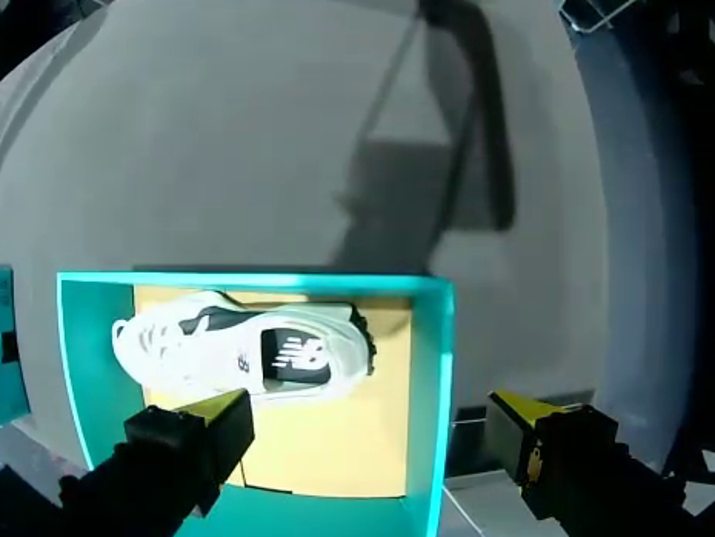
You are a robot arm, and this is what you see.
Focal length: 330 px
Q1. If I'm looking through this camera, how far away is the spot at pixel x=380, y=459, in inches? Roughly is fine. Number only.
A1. 14

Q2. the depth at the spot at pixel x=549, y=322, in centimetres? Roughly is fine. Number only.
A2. 35

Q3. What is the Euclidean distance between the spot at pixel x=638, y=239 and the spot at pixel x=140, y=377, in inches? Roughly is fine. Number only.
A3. 65

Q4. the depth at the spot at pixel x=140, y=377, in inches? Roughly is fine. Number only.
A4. 11

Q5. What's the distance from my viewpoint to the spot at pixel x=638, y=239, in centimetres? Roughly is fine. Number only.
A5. 102

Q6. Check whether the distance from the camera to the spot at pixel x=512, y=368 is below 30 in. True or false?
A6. True.

